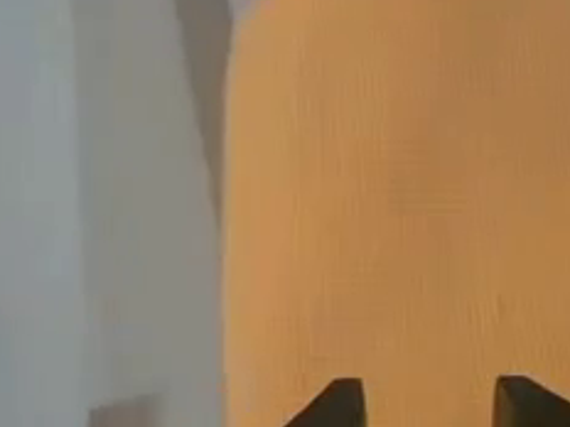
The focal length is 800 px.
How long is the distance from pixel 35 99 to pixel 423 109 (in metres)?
0.11

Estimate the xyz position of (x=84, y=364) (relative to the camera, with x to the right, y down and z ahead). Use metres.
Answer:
(-0.045, 0.034, 0.181)

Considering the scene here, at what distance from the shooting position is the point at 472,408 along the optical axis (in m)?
0.15

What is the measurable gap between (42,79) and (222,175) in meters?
0.07

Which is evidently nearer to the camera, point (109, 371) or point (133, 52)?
point (109, 371)

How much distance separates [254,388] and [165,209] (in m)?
0.06

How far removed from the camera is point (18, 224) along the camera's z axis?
0.21 m

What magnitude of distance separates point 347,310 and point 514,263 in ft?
0.12

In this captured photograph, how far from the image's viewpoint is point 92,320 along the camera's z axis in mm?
187

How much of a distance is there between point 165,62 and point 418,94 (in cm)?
7.6

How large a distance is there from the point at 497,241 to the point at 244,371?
0.06 meters

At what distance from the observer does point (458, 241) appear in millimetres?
165

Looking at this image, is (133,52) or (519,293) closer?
(519,293)

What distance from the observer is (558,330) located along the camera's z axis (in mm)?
151

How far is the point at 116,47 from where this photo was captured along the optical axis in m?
0.23

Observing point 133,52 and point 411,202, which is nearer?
point 411,202

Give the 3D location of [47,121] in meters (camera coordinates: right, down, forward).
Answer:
(-0.064, -0.025, 0.223)

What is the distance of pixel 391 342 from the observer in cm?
15.7

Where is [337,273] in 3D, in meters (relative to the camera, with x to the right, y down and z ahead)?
(0.011, 0.013, 0.167)

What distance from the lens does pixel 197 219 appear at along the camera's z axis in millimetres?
195

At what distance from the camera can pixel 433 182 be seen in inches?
6.79
